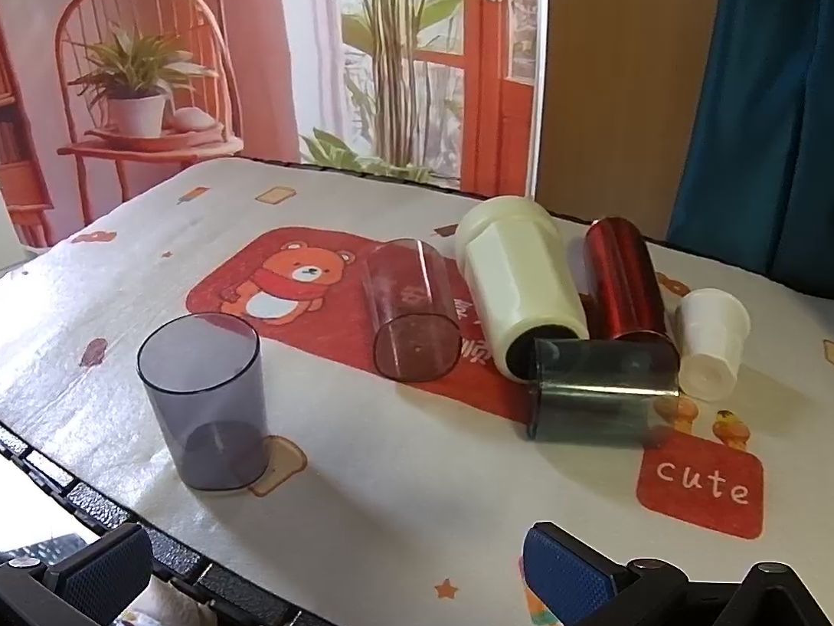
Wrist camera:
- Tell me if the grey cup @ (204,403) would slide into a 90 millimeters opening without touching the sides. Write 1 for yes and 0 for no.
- 1
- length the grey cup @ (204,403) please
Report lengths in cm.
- Approximately 10.5 centimeters.
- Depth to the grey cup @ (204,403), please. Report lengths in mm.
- It's about 283 millimeters away.
